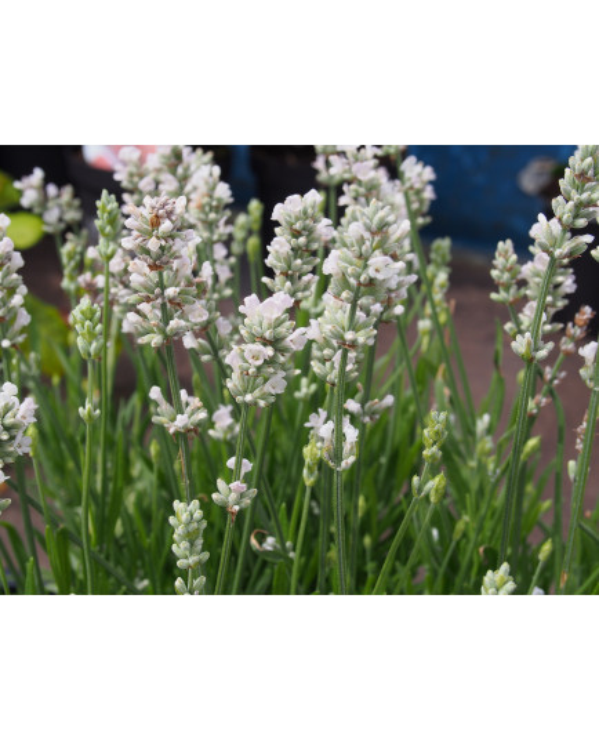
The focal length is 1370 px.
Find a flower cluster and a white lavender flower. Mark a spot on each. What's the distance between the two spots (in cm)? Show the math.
Flower cluster: at (359, 289), depth: about 36.1 cm
White lavender flower: at (163, 274), depth: about 37.7 cm
Gap in the image plane: about 5.4 cm
Depth gap = 37.7 - 36.1 = 1.6 cm
Total distance = sqrt(gap in the image plane^2 + depth gap^2) = sqrt(5.4^2 + 1.6^2) = 5.6 cm
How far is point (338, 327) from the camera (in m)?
0.37
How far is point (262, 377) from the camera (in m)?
0.37
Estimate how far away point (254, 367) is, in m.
0.36
